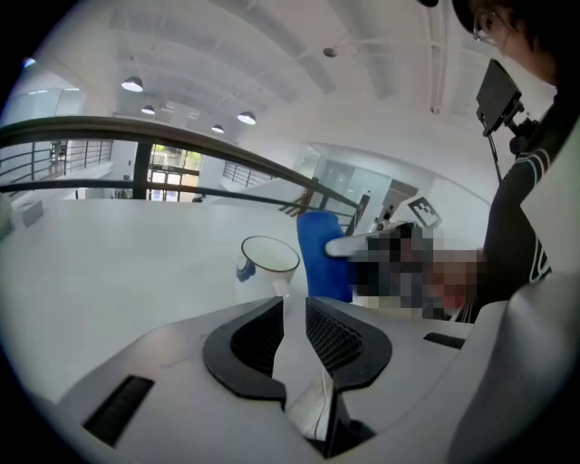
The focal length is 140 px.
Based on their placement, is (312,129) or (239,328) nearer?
(239,328)

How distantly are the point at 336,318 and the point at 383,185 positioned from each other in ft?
17.327

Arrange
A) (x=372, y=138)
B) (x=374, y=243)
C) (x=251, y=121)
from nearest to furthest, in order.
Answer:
(x=374, y=243) → (x=372, y=138) → (x=251, y=121)

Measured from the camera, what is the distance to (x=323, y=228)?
192 mm

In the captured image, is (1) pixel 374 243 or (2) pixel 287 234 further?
(2) pixel 287 234

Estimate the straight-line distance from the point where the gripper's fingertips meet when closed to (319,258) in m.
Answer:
0.073

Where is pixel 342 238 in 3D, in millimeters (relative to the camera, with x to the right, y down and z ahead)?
(64, 11, 170)

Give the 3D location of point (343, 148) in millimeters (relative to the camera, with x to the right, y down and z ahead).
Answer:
(1306, -2132, 3128)

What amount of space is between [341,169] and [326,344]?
5622 mm

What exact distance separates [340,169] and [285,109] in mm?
3005

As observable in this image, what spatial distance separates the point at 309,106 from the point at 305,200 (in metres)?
3.037

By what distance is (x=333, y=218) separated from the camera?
0.205 meters

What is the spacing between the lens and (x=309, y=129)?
3445 millimetres

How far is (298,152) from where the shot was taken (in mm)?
4062

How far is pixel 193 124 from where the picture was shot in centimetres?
414.1

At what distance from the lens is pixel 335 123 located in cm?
296.2

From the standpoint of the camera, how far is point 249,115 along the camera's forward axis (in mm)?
3280

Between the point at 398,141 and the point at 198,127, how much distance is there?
715.4 cm

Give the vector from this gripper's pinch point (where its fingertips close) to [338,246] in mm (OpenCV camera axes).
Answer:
(50, -33, 58)

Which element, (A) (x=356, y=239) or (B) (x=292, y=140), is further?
(B) (x=292, y=140)

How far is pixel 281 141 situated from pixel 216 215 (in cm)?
468.6

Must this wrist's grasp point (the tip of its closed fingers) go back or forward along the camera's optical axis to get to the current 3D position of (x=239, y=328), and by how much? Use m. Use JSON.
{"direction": "back", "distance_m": 0.048}

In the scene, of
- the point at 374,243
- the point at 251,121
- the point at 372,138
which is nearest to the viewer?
the point at 374,243

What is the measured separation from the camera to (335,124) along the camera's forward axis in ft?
9.727

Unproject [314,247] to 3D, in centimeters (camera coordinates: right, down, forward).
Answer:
(2.9, 2.4, 18.5)

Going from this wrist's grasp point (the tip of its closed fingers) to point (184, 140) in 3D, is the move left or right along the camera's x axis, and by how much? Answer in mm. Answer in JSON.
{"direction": "left", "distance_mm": 441}

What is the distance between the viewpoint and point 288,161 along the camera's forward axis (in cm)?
419.5
